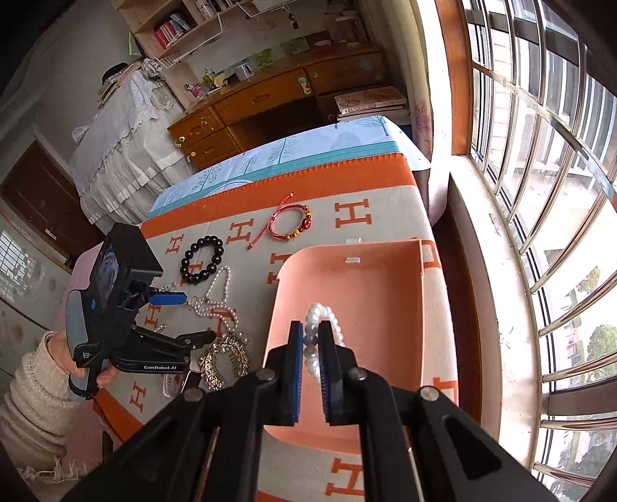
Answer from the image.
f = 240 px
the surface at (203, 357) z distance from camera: 255 millimeters
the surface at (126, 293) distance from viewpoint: 144 millimeters
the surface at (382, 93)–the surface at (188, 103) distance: 1225 millimeters
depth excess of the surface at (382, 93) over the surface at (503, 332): 254 millimeters
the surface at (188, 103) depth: 1121 millimeters
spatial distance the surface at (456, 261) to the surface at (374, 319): 827 millimeters
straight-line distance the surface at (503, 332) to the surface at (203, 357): 632 millimeters
